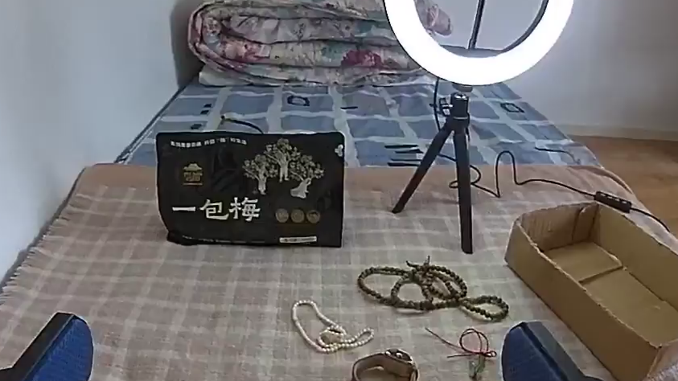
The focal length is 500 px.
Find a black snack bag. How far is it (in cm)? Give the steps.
Pixel: (252, 190)
Endpoints: (156, 188), (342, 189)
Apparent span = sqrt((342 - 156)^2 + (189 - 188)^2) = 186 px
Physical span ≈ 23.4 cm
Depth = focal length * physical span / apparent span = 500 * 23.4 / 186 = 62.9 cm
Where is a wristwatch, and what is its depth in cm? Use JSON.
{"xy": [391, 374], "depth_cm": 43.0}
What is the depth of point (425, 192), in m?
0.763
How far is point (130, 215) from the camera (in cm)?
69.8
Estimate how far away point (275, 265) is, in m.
0.592
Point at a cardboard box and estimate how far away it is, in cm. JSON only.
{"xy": [627, 295], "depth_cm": 49.1}
